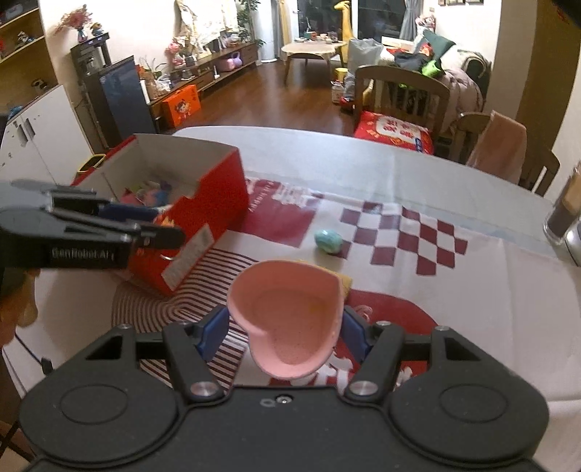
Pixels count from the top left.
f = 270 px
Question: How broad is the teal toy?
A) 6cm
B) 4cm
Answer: B) 4cm

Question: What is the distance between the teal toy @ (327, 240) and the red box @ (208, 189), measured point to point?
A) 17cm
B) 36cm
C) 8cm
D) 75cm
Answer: A) 17cm

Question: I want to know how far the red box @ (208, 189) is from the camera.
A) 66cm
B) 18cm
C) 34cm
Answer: C) 34cm

